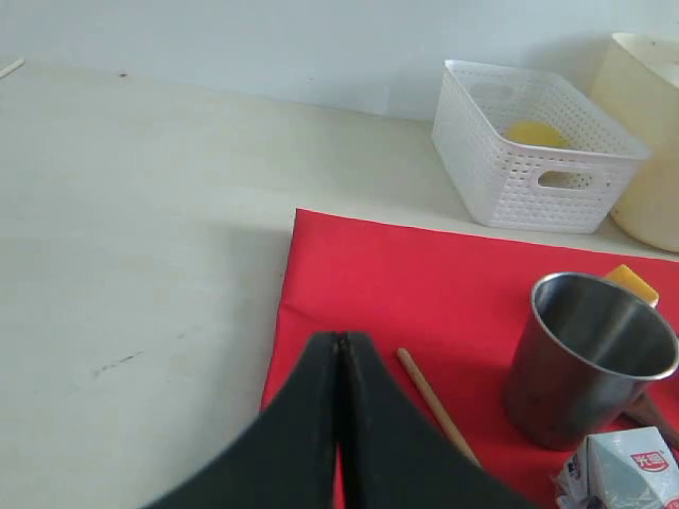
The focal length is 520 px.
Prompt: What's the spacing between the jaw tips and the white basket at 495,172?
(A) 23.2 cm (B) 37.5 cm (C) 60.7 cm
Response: (B) 37.5 cm

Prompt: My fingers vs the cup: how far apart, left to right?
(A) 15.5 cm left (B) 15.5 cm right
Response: (B) 15.5 cm right

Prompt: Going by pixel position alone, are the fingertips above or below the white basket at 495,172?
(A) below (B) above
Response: (A) below

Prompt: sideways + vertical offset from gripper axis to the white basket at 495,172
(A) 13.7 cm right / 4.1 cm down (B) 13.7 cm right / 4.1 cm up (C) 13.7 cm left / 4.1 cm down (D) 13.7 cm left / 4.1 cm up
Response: (A) 13.7 cm right / 4.1 cm down

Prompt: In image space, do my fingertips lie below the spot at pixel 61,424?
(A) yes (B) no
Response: (B) no

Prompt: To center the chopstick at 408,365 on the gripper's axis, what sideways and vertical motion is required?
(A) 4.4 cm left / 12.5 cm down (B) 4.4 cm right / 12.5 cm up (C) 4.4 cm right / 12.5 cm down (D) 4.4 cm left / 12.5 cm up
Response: (C) 4.4 cm right / 12.5 cm down

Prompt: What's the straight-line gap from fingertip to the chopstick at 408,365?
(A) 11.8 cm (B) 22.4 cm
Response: (B) 22.4 cm

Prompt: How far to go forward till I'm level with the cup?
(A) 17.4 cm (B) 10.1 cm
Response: (A) 17.4 cm

